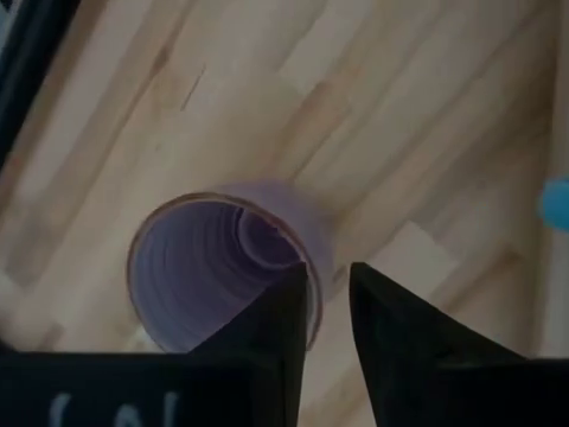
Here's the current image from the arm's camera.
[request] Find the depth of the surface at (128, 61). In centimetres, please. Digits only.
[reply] 24.2
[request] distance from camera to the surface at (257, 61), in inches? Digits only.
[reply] 8.9
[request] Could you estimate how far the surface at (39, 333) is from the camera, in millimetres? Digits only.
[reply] 313
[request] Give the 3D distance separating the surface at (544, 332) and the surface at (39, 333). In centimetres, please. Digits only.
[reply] 35.2
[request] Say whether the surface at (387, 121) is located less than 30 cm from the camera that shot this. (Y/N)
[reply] Y
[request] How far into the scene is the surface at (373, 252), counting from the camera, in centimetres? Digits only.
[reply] 23.8
